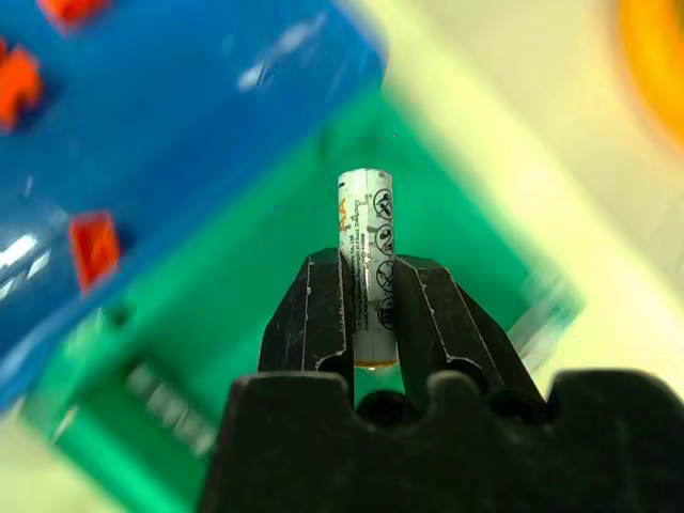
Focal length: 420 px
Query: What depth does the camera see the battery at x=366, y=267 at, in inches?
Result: 4.0
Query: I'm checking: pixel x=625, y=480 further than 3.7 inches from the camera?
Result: No
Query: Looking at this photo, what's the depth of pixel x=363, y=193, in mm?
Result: 104
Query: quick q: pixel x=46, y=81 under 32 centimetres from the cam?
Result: Yes
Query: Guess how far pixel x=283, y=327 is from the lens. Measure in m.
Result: 0.071
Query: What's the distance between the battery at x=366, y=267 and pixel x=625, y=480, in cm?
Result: 6.3
